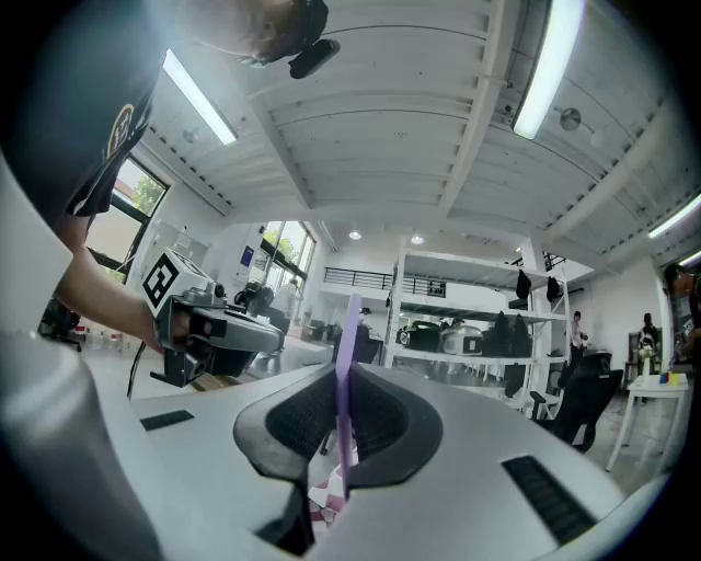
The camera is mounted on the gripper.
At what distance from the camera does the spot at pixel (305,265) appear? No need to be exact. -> Looks like 649 cm.
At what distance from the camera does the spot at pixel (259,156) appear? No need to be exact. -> Looks like 164 cm.
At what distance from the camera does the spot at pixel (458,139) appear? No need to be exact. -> Looks like 111 cm.
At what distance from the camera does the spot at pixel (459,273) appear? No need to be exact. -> Looks like 159 cm.
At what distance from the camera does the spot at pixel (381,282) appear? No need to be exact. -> Looks like 617 cm.
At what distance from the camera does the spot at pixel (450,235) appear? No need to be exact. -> Looks like 529 cm.
